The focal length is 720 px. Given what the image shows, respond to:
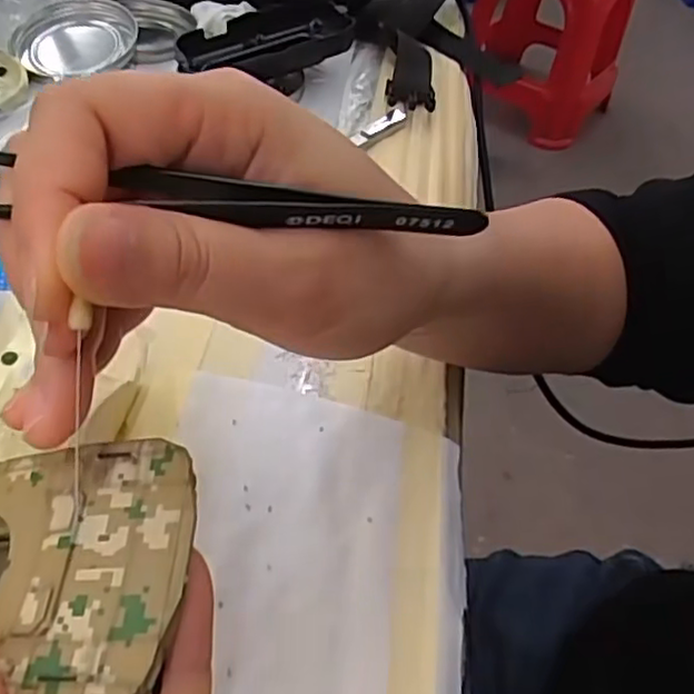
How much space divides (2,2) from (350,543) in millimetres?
418

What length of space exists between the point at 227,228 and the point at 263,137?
0.024 meters

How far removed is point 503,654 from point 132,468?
0.301 m

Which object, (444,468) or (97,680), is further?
(444,468)

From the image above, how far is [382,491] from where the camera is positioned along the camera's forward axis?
270 millimetres

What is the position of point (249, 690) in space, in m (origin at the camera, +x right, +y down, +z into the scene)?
(-0.029, 0.098, 0.223)

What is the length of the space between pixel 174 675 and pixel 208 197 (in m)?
0.095

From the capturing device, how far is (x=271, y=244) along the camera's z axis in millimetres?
154

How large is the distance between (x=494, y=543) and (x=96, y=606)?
1.071 meters

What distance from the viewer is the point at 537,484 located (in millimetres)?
1186

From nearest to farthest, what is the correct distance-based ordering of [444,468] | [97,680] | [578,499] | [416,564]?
[97,680] < [416,564] < [444,468] < [578,499]

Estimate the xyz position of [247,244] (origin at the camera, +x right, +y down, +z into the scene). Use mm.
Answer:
(-21, -22, 151)

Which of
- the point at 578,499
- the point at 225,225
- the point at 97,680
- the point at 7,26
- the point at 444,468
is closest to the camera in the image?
the point at 97,680

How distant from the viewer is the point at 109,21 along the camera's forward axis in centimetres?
44.6

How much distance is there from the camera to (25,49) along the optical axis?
17.08 inches

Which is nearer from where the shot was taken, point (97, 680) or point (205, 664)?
point (97, 680)

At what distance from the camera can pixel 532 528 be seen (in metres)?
1.185

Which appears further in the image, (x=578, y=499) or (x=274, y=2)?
(x=578, y=499)

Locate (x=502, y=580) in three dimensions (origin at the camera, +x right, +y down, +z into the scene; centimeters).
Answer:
(8.7, 13.1, 44.3)

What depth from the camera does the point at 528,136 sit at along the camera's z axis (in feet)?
6.005

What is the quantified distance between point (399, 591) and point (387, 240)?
129mm

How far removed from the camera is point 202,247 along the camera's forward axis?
14.5cm

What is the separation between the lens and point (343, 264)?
16.3 centimetres
